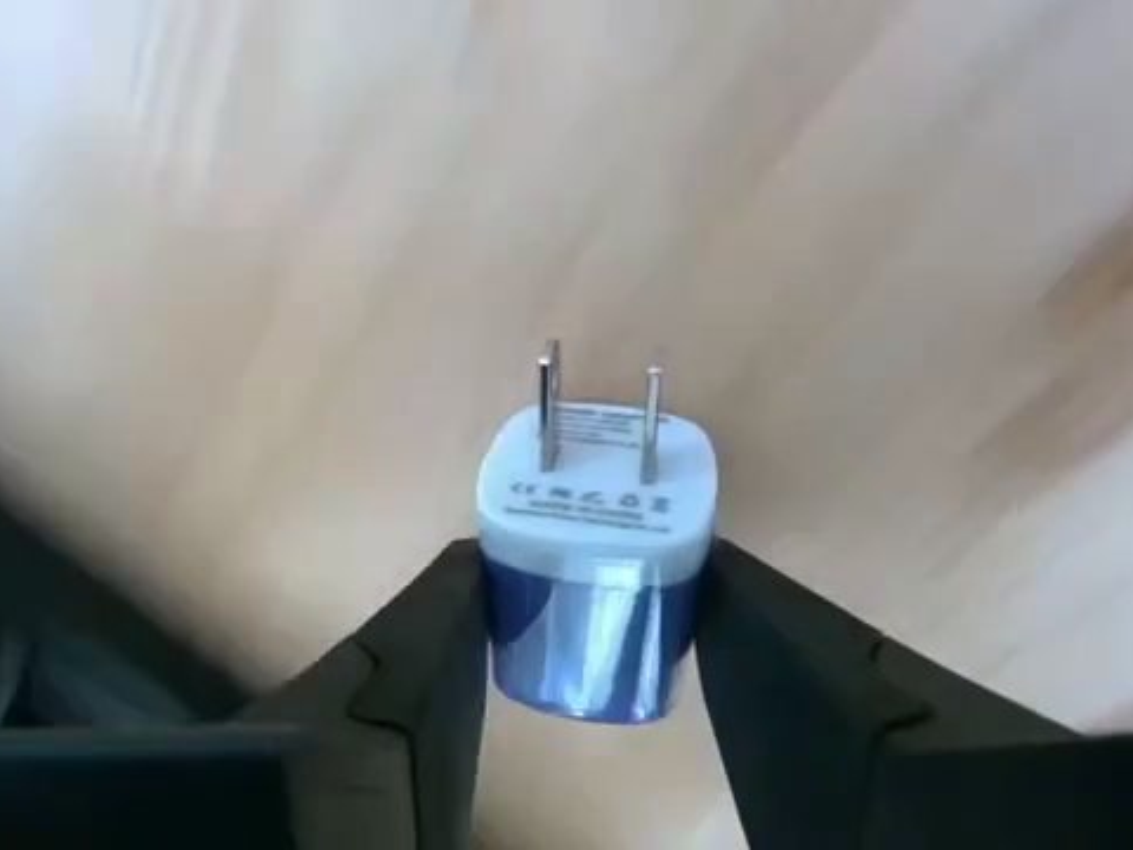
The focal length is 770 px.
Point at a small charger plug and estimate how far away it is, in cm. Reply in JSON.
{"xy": [593, 511], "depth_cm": 9.3}
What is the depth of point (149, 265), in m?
0.13
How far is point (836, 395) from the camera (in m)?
0.10
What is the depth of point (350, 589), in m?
0.15
